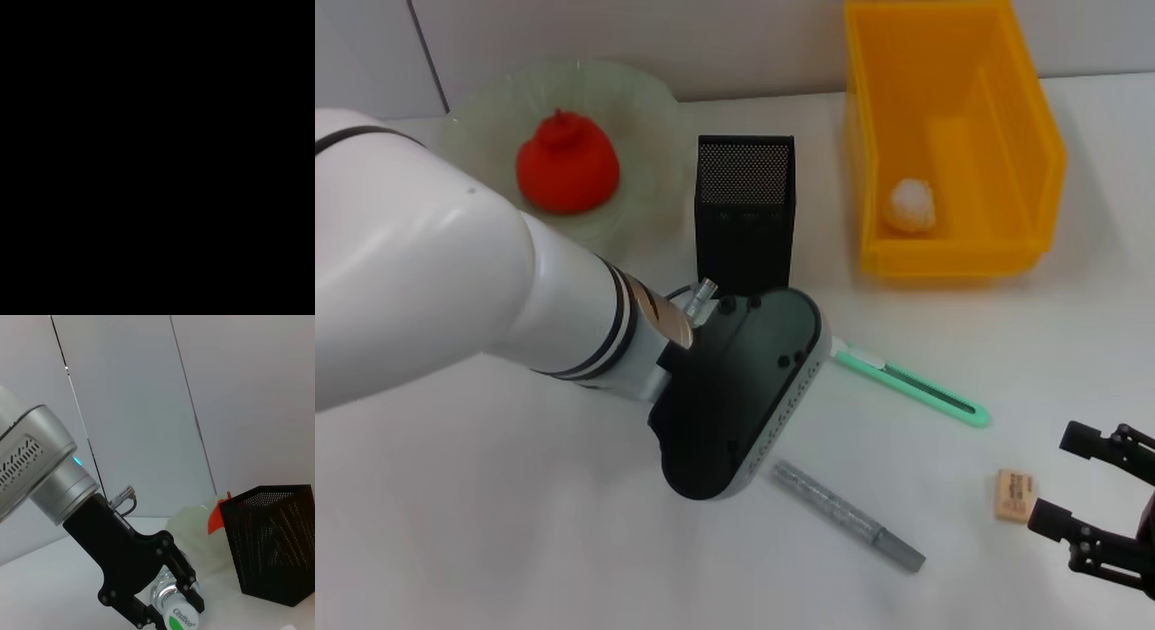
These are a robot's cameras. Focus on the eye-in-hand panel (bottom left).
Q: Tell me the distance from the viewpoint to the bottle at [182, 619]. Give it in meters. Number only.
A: 0.38
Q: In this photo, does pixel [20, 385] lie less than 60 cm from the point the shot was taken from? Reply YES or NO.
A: NO
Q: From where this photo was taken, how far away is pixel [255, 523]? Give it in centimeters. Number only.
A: 42
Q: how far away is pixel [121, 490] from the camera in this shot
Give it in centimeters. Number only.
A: 103
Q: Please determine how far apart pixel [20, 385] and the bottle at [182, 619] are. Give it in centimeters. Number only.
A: 77
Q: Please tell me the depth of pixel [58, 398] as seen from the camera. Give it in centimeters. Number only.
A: 102
